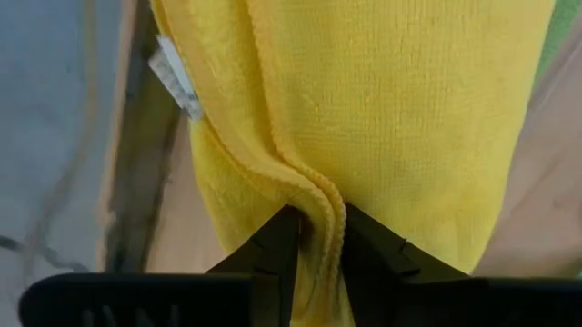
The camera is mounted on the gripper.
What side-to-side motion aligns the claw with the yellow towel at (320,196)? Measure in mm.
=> 2 mm left
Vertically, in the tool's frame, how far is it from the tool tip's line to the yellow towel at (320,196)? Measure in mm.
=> 17 mm up
